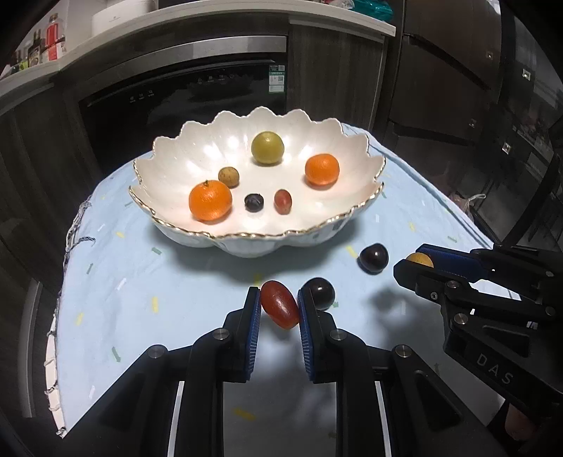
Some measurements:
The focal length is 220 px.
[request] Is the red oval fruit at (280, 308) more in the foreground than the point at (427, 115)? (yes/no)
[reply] Yes.
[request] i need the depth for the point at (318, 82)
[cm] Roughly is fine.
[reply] 49
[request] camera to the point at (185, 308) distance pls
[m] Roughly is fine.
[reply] 0.16
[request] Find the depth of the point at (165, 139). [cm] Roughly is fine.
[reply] 24
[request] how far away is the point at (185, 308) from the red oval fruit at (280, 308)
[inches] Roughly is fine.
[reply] 4
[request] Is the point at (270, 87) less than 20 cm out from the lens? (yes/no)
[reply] No.
